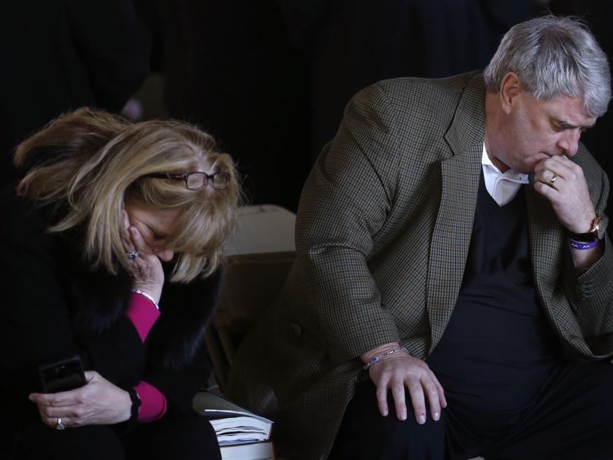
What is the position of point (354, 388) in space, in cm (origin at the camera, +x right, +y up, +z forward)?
(11, -38, 442)

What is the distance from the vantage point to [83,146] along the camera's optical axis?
12.6ft

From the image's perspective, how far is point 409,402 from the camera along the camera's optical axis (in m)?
4.21

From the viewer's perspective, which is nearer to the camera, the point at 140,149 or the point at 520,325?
the point at 140,149

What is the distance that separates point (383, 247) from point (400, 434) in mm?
678

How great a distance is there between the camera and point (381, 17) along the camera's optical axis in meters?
6.87

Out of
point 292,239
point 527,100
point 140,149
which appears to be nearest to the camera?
point 140,149

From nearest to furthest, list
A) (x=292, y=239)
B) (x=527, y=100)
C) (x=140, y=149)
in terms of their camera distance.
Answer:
1. (x=140, y=149)
2. (x=527, y=100)
3. (x=292, y=239)

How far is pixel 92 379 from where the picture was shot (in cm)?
380

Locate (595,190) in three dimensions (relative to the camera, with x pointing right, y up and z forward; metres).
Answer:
(0.78, 0.11, 4.96)

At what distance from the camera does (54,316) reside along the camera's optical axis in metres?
3.74

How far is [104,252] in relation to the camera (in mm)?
3748

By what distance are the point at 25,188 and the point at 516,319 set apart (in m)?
1.59

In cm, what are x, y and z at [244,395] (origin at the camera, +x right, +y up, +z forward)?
(-17, -46, 510)

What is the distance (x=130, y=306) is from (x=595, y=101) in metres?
1.25

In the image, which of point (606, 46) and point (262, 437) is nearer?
point (262, 437)

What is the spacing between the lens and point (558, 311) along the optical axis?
190 inches

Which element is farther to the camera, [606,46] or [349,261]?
[606,46]

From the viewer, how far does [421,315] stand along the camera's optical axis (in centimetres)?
456

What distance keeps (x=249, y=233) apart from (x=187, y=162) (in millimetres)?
2196

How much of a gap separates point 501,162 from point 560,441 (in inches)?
29.4

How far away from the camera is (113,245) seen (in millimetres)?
3779

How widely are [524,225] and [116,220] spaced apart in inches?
59.1
